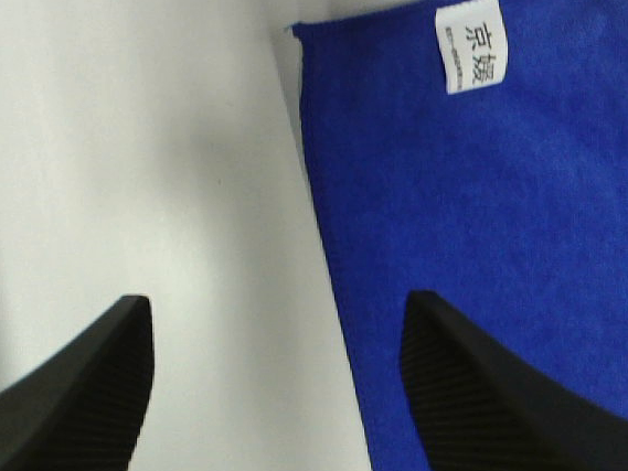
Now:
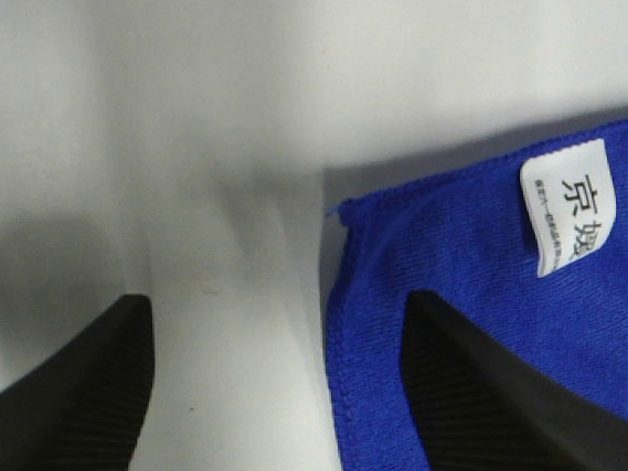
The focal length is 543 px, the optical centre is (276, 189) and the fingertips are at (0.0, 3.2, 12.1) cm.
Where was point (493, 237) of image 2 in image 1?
[419, 70]
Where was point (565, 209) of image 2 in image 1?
[467, 46]
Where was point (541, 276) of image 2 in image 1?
[450, 93]
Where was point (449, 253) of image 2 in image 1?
[388, 81]
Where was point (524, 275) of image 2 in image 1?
[444, 99]
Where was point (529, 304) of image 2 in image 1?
[450, 122]
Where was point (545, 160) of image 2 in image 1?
[452, 11]
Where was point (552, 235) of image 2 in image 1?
[455, 62]
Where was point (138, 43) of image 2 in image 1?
out of view
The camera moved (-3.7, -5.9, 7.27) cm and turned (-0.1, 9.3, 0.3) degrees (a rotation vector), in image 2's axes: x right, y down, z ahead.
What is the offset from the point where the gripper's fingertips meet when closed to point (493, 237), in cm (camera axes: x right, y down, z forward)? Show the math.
In image 1: (419, 70)
Lens distortion: small
Corrected for the turn = (419, 70) rotated by (0.1, -9.3, -0.3) degrees = (327, 72)
Disparity in x = 327 - 493 = -166 px
Pixels from centre = 327 - 276 = 51 px
Depth = (focal length * move right - pixels from centre * move ahead) / disparity = (543 * (-3.7) - 51 * 7.27) / (-166) = (-2009.1 - 370.77) / (-166) = -2379.87 / (-166) = 14.3 cm
Right of the camera = (x - centre x) * depth / focal length = (493 - 276) * 14.3 / 543 = 5.7 cm
Down from the camera = (y - centre y) * depth / focal length = (237 - 189) * 14.3 / 543 = 1.3 cm
Offset = (right, down, depth) - fingertips = (5.7, 1.3, 14.3) - (0.0, 3.2, 12.1) = (5.7, -1.9, 2.2) cm
If I closed now, would that point be between the fingertips? no
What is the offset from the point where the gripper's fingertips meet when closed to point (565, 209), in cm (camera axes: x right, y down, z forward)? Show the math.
In image 1: (467, 46)
Lens distortion: small
Corrected for the turn = (467, 46) rotated by (0.1, -9.3, -0.3) degrees = (372, 50)
Disparity in x = 372 - 565 = -193 px
Pixels from centre = 372 - 276 = 96 px
Depth = (focal length * move right - pixels from centre * move ahead) / disparity = (543 * (-3.7) - 96 * 7.27) / (-193) = (-2009.1 - 697.92) / (-193) = -2707.02 / (-193) = 14.0 cm
Right of the camera = (x - centre x) * depth / focal length = (565 - 276) * 14.0 / 543 = 7.5 cm
Down from the camera = (y - centre y) * depth / focal length = (209 - 189) * 14.0 / 543 = 0.5 cm
Offset = (right, down, depth) - fingertips = (7.5, 0.5, 14.0) - (0.0, 3.2, 12.1) = (7.5, -2.7, 1.9) cm
If I closed now, would that point be between the fingertips? no
